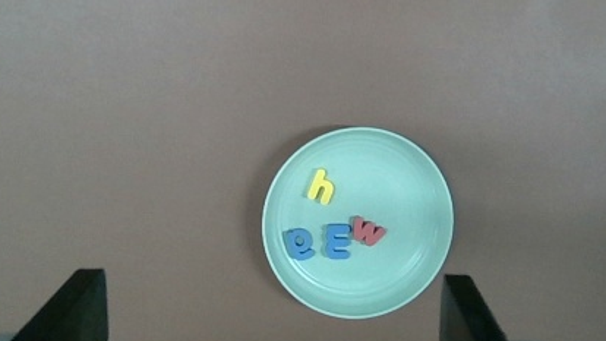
**Question:** Should the end effector go left or right so it's aligned with the plate seen at (356, 229)?
**Answer:** right

**Question:** I'd like the distance from the camera to the plate seen at (356, 229). Use millimetres. A rough figure will do. Just the number.
**Answer:** 597

